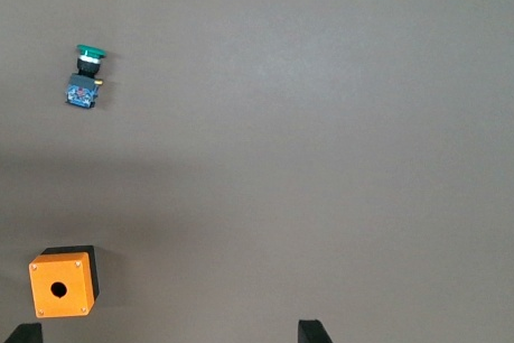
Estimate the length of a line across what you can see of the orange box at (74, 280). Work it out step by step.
Physical span ≈ 8.7 cm
Endpoints: (32, 283), (97, 279)
Span in pixels = √((97 − 32)² + (283 − 279)²) = 65 px
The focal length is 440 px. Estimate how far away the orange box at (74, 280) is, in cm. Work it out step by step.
Depth = focal length × physical span ÷ span in pixels = 440 × 8.7 ÷ 65 = 58.9 cm
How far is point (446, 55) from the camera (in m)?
0.58
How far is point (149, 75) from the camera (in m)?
0.59
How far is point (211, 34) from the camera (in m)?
0.58
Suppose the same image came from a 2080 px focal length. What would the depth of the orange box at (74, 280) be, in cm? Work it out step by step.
Depth = focal length × physical span ÷ span in pixels = 2080 × 8.7 ÷ 65 = 278.4 cm
